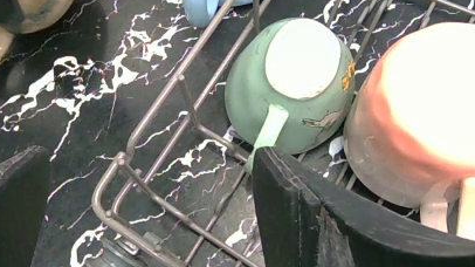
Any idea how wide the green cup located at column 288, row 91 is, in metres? 0.090 m.
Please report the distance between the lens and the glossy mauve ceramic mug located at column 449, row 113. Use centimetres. 21.7 cm.
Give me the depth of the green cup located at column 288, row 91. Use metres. 0.264 m.
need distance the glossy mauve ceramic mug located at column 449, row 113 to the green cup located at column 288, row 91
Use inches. 3.2 in.
